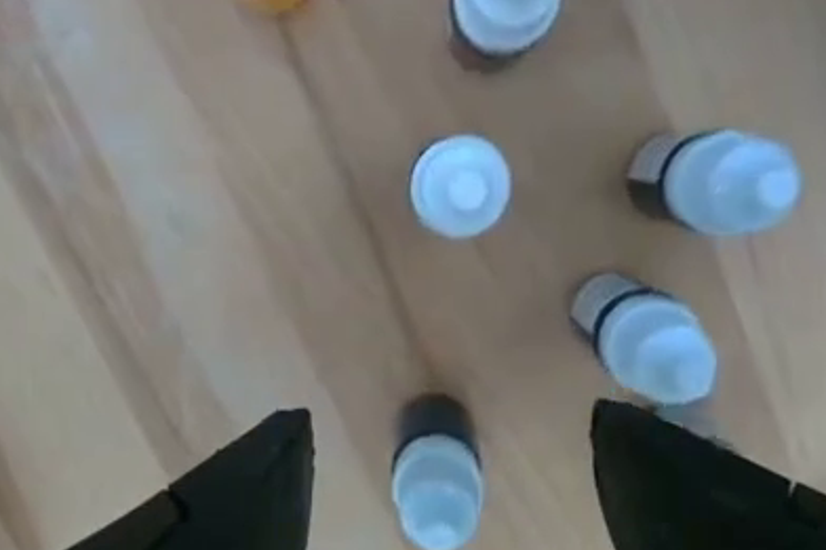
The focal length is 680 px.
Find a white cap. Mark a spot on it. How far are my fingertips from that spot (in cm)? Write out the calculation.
Where the fingertips would meet: pixel (448, 422), depth ≈ 11.0 cm
White cap: pixel (460, 171), depth ≈ 10.8 cm
Forward = object depth − fingertip depth = 10.8 − 11.0 = -0.2 cm
Right of the fingertips ≈ 0.2 cm
Down from the fingertips ≈ -4.0 cm
Straight-line distance = √(forward² + right² + down²) = √((-0.2)² + 0.2² + (-4.0)²) = 4.0 cm
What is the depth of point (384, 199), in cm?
15.2
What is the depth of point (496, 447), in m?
0.163
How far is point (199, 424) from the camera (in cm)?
16.6
